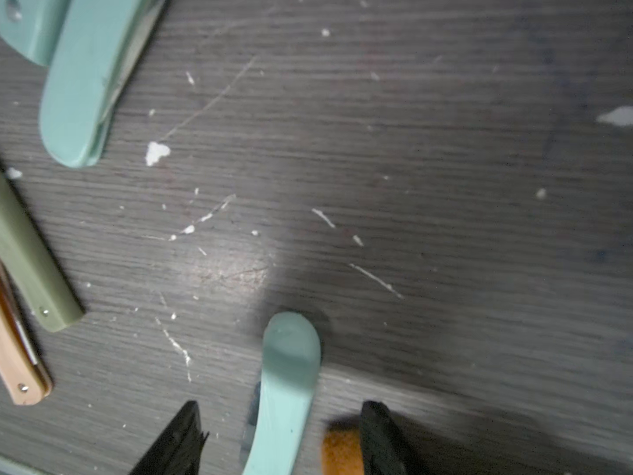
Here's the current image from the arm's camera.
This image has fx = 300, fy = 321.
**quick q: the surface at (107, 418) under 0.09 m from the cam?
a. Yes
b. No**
b

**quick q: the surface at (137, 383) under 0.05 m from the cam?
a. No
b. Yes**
a

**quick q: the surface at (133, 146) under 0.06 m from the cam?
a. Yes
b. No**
b

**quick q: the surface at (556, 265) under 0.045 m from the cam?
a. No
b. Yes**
a

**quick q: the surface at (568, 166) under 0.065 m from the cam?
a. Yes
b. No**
b

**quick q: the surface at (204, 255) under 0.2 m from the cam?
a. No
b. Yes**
b

